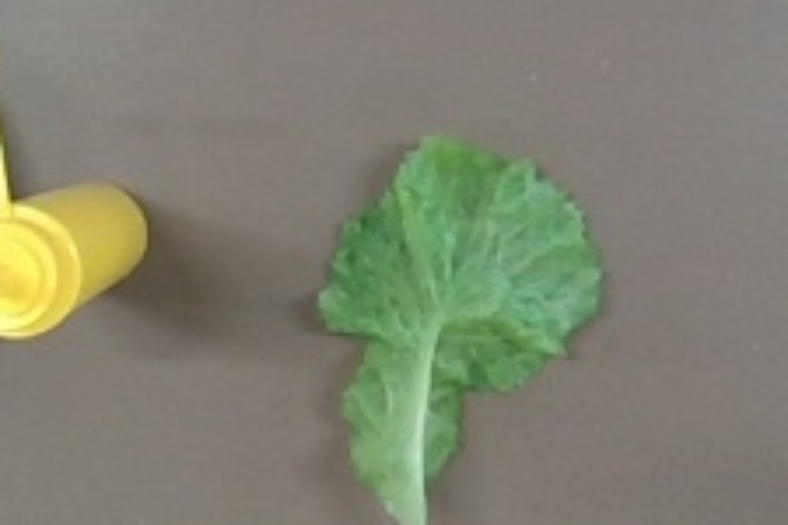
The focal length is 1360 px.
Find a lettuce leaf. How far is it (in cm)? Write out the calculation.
Pixel: (457, 292)
Endpoints: (348, 426), (541, 177)
Apparent size = √((541 − 348)² + (426 − 177)²) = 315 px
True size ≈ 14.1 cm
Depth = focal length × true size ÷ apparent size = 1360 × 14.1 ÷ 315 = 60.9 cm
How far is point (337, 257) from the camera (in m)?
0.613
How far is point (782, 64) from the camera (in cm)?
61.2
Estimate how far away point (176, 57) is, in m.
0.609
